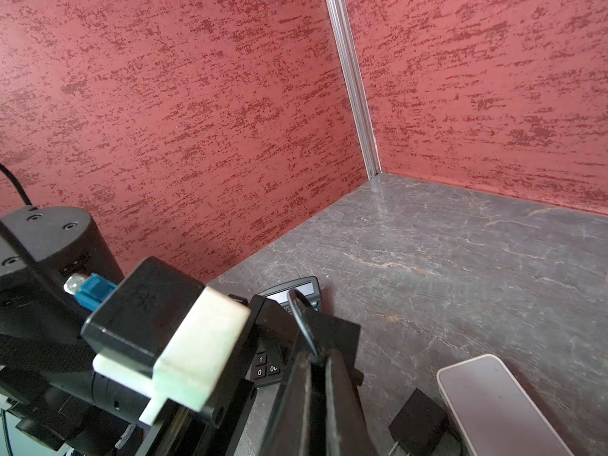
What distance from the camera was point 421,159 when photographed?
0.67m

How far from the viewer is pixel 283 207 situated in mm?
753

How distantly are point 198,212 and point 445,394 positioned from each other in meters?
0.60

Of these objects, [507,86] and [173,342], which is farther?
[507,86]

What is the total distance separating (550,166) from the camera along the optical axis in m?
0.43

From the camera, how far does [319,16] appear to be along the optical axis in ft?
2.13

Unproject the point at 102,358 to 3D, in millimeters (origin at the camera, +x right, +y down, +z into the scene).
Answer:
(-68, 41, 90)

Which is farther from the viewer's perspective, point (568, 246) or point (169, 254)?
point (169, 254)

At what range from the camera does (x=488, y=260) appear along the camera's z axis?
39.5 cm

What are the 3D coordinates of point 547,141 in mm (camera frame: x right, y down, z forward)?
(414, -138, 417)

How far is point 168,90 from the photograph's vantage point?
556mm

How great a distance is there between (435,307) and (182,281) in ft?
1.20

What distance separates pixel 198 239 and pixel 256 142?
279mm

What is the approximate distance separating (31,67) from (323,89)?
59.6 cm

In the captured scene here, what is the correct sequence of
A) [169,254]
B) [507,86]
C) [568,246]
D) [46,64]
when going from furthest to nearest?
[169,254]
[46,64]
[507,86]
[568,246]

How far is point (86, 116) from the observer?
512mm

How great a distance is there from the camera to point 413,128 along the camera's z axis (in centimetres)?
64.5
